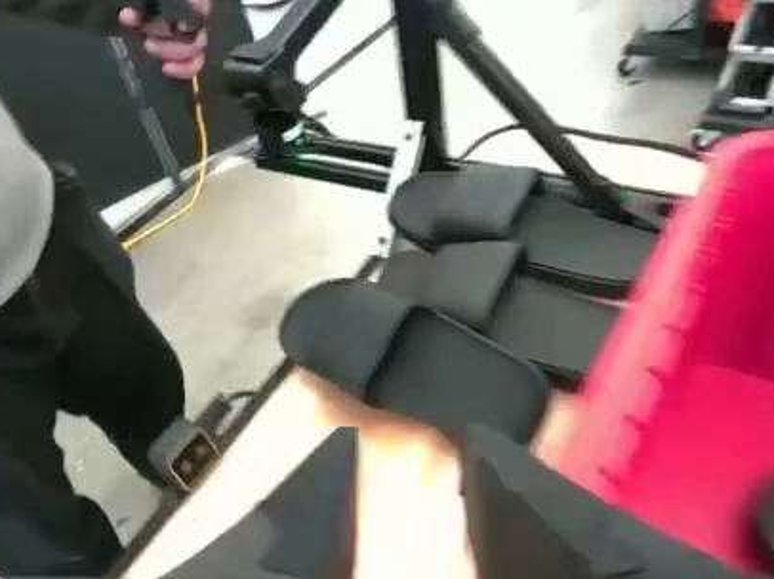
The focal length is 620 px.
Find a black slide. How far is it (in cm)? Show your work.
Location: (469, 282)
Opposite edges: (429, 254), (599, 349)
Size in pixels = sqrt((599 - 429)**2 + (349 - 254)**2) = 195 px
Physical size ~ 17.3 cm
Distance from the camera = focal length * physical size / size in pixels = 620 * 17.3 / 195 = 55.0 cm
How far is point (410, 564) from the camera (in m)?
0.455
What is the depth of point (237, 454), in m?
0.551
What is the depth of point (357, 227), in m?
2.161
